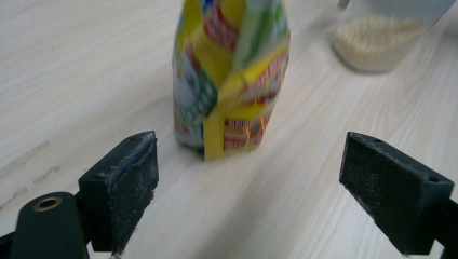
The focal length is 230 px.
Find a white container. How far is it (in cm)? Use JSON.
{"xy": [384, 25], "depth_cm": 22.8}
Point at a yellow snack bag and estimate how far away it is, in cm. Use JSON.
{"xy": [231, 51], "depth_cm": 10.7}
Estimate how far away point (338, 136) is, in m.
0.211
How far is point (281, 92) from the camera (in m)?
0.238
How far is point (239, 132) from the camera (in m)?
0.162
